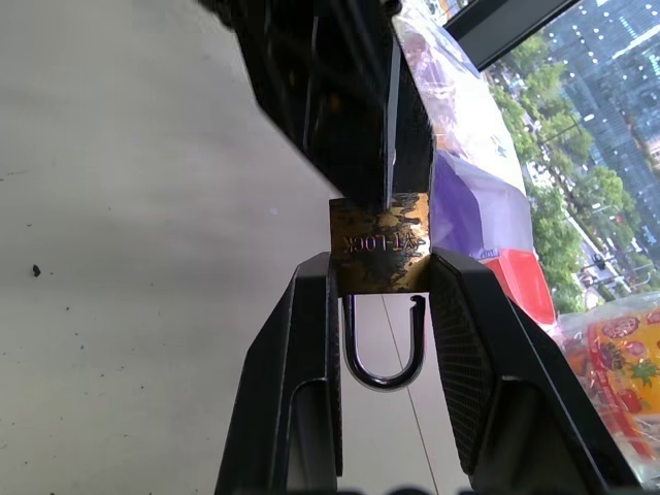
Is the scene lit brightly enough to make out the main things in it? Yes, it's bright enough
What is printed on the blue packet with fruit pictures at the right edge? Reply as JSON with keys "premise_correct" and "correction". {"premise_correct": false, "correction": "The packet with fruit pictures at the right edge is mainly orange and yellow, not blue."}
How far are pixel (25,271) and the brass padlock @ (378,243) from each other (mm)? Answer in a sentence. The 3D distance between pixel (25,271) and the brass padlock @ (378,243) comes to 151 millimetres.
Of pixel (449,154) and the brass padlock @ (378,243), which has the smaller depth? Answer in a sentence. Between pixel (449,154) and the brass padlock @ (378,243), the one closer to the camera is the brass padlock @ (378,243).
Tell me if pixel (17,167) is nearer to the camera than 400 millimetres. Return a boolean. true
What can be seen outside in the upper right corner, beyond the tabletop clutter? Green trees and city buildings
